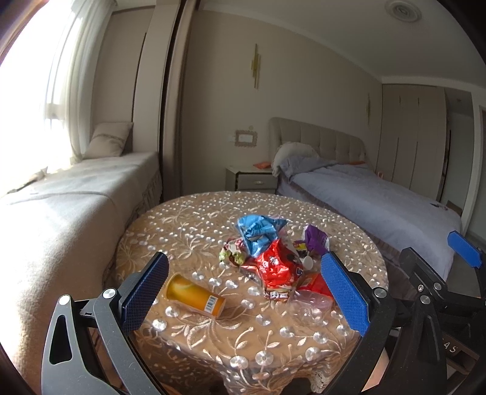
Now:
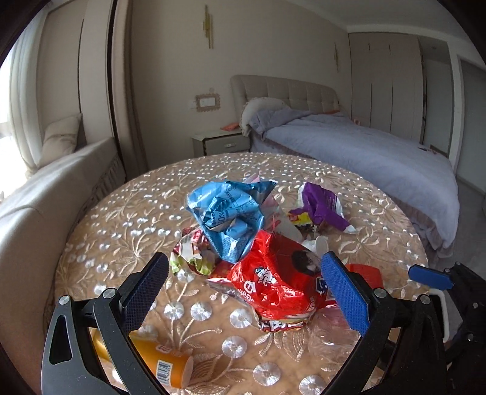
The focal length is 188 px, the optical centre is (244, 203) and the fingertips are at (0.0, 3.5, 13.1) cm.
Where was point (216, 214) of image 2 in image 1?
[253, 231]
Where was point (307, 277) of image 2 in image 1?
[292, 264]
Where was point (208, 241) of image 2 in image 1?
[245, 245]
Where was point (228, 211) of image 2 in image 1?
[260, 230]
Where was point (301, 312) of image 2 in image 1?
[287, 281]
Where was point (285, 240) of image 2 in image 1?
[286, 248]
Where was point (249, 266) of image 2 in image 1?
[267, 254]
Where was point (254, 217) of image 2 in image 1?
[272, 236]
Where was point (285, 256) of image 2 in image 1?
[284, 254]
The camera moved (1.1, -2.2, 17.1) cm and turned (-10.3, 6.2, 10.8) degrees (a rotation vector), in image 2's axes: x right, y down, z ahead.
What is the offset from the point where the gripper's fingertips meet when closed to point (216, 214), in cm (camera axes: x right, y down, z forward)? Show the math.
In image 1: (253, 231)
Lens distortion: too large to triangulate
Depth ≈ 17.5 cm
Right of the camera = (x - centre x) × depth / focal length = (216 - 244) × 17.5 / 188 = -2.6 cm
Down from the camera = (y - centre y) × depth / focal length = (214 - 203) × 17.5 / 188 = 1.0 cm
Offset = (right, down, depth) - fingertips = (-2.6, 1.0, 17.5) - (0.0, 3.5, 13.1) = (-2.6, -2.5, 4.4) cm
Would closing now pinch that exact spot? no
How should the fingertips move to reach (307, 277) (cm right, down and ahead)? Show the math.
In image 1: (292, 264)
Lens distortion: small
Corrected for the turn = (292, 264) rotated by (10.3, -6.2, -10.8) degrees = (276, 220)
Shift in y = 220 - 277 = -57 px
Pixels from centre = 220 - 203 = 17 px
Depth = (focal length × move down - pixels from centre × move ahead) / shift = (188 × (-2.2) - 17 × 17.1) / (-57) = (-413.6 - 290.7) / (-57) = -704.3 / (-57) = 12.4 cm
Right of the camera ≈ 4.7 cm
Down from the camera ≈ 5.4 cm
Offset = (right, down, depth) - fingertips = (4.7, 5.4, 12.4) - (0.0, 3.5, 13.1) = (4.7, 1.9, -0.7) cm
Would closing now pinch that exact spot? maybe
